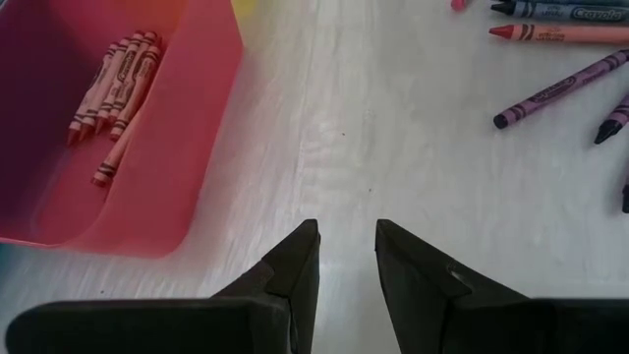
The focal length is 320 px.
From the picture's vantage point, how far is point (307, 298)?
0.078m

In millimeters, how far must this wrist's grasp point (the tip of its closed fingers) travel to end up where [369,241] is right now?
61

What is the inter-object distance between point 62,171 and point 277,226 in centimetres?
15.9

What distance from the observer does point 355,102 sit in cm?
20.3

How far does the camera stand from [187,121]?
16.8 cm

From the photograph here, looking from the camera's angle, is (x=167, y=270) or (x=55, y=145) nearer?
(x=167, y=270)

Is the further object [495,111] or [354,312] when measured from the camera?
[495,111]

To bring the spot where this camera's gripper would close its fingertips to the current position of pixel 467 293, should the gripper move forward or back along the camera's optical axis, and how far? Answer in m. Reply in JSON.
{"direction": "back", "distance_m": 0.050}

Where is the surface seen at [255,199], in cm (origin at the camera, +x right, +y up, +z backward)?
(-3.6, -1.0, -18.6)

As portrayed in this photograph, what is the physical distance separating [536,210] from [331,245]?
0.344 feet

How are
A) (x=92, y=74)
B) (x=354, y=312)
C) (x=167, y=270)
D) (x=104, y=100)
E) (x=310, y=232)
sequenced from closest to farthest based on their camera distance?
1. (x=310, y=232)
2. (x=354, y=312)
3. (x=167, y=270)
4. (x=104, y=100)
5. (x=92, y=74)

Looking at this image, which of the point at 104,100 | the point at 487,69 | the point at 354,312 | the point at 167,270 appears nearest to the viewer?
the point at 354,312

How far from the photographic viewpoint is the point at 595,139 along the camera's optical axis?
167 millimetres

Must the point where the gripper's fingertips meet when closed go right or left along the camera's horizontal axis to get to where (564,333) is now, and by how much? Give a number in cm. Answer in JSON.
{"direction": "right", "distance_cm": 1.8}

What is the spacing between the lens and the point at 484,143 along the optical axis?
0.586 feet

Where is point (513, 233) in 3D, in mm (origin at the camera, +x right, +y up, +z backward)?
(97, -26, -157)

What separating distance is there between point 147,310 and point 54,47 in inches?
10.31

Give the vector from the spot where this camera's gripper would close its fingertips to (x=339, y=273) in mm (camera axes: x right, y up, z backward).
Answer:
(1, -28, -53)

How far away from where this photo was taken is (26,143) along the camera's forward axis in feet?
0.655

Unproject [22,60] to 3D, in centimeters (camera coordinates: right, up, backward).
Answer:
(-18.2, 7.5, -19.5)

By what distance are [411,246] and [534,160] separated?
130 mm

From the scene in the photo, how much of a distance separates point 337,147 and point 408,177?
4.5 cm

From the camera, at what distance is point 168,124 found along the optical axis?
151 millimetres

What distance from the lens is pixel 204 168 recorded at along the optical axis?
0.195 metres

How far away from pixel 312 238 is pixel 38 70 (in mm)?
231

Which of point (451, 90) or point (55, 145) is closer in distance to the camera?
point (451, 90)

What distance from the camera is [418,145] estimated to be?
184 mm
